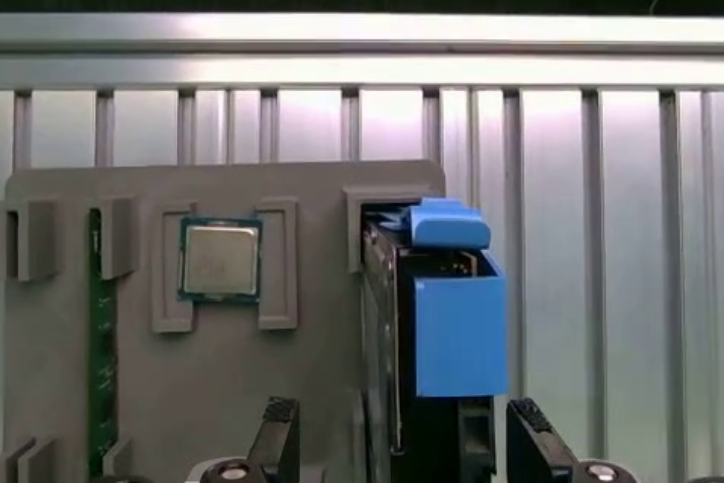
Query: Would the test x > width / 2 evaluate to true for the processor chip @ (221, 249)?
Result: no
Query: Does the processor chip @ (221, 249) come before or after the image centre in a left-to-right scan?
Result: before
Query: Hit the grey holder @ (202, 365) sideways toward the farthest side edge of the frame. Which way is that, right or left?
Result: right
